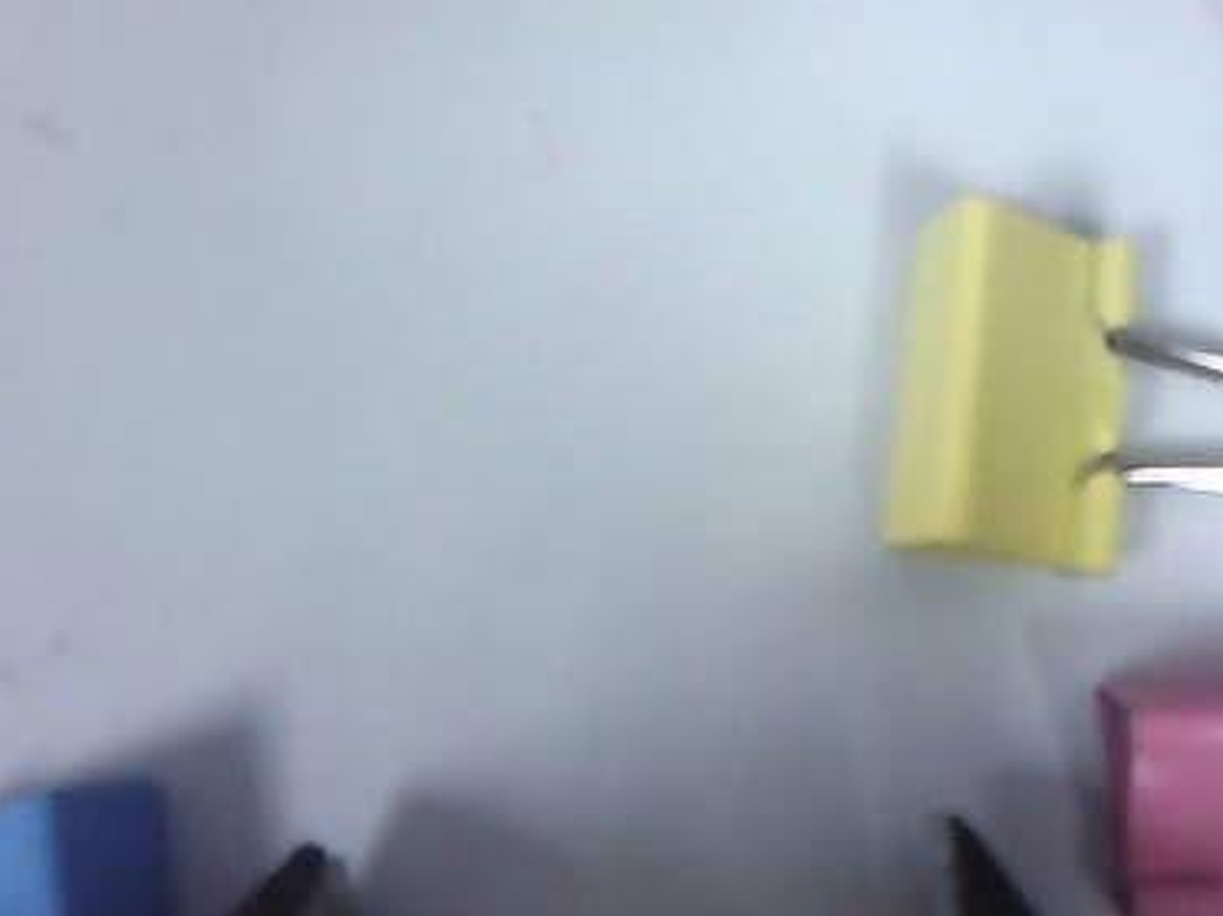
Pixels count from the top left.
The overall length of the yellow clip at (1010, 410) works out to 2.4 cm.
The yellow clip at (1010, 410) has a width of 1.5 cm.
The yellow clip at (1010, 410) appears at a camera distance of 9.9 cm.
